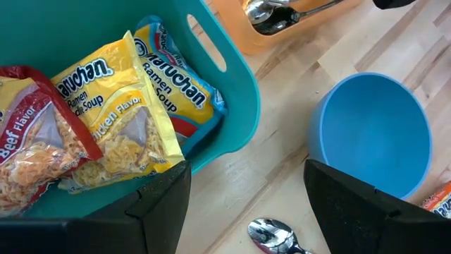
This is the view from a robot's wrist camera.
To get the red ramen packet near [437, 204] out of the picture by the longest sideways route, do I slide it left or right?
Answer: left
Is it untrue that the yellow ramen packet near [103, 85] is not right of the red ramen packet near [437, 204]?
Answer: no
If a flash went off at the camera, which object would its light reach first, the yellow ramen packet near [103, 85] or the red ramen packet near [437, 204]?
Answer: the yellow ramen packet
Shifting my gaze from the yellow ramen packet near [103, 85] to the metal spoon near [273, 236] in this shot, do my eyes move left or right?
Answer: right
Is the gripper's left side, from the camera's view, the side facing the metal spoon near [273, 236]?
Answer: no
